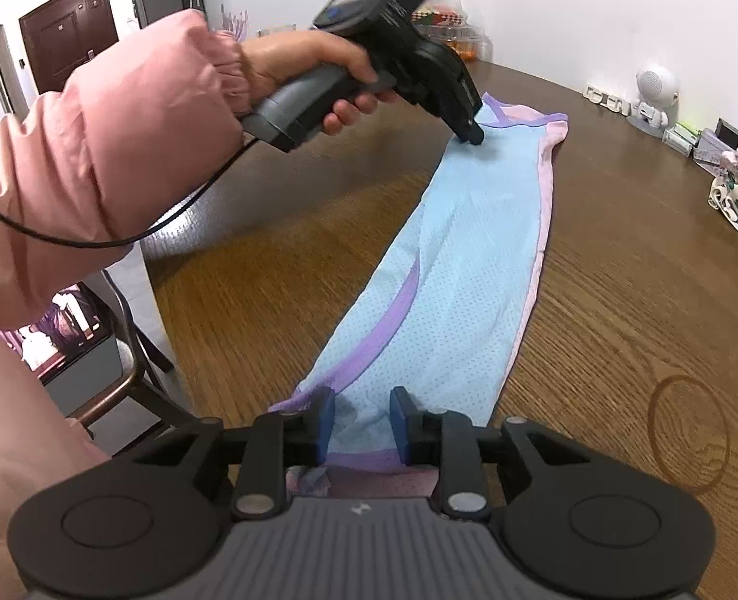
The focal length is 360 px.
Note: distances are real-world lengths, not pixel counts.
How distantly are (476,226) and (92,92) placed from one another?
287mm

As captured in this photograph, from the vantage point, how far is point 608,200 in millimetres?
288

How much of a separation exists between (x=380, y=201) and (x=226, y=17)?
2.47 meters

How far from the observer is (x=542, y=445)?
2.98 inches

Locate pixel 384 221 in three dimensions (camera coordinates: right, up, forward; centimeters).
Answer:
(1.2, 6.0, 27.5)

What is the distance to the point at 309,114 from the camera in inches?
9.08

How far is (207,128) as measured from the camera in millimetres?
206

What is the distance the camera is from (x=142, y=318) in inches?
45.26

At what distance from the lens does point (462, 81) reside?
9.28 inches

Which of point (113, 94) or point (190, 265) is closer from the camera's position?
point (113, 94)

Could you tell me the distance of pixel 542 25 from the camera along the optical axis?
53.4 cm

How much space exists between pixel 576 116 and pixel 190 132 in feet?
1.78

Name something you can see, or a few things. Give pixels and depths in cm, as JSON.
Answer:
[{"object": "light blue garment", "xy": [479, 253], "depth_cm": 23.3}]

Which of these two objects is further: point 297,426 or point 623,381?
point 623,381

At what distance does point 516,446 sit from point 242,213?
0.29m

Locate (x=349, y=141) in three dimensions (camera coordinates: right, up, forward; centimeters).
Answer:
(-2.1, 17.8, 38.1)

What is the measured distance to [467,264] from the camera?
0.749 feet

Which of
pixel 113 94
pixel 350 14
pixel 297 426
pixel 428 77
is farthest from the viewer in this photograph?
pixel 428 77
